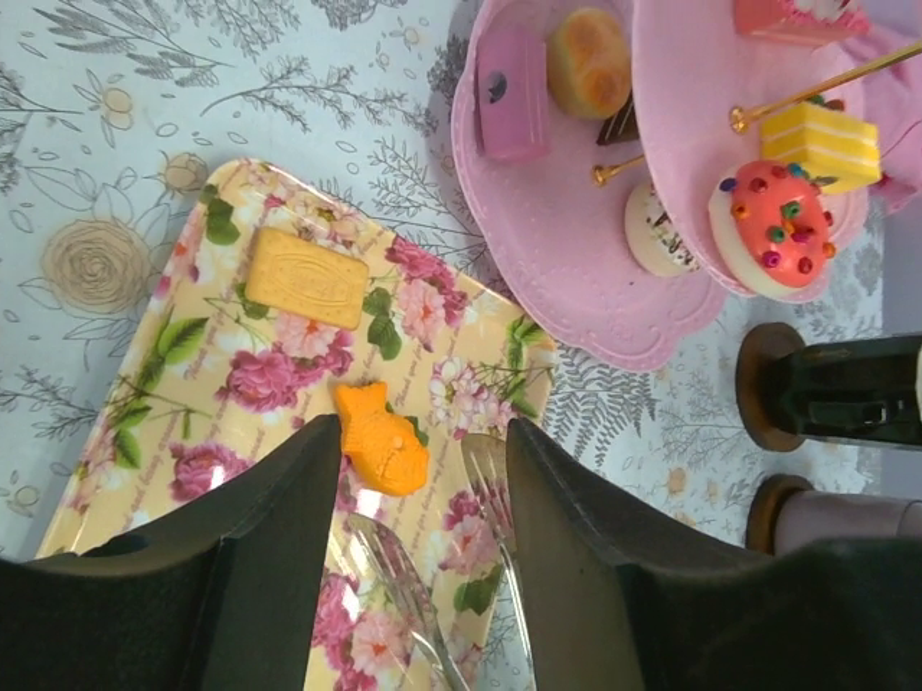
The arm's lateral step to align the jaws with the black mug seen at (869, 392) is 300 millimeters to the right.
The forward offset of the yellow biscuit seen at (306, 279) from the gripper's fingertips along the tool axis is 128 millimeters.
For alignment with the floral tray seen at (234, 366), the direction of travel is left.
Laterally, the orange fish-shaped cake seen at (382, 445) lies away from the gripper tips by 22 millimeters to the left.
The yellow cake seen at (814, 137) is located 287 millimeters from the end effector's fingertips.
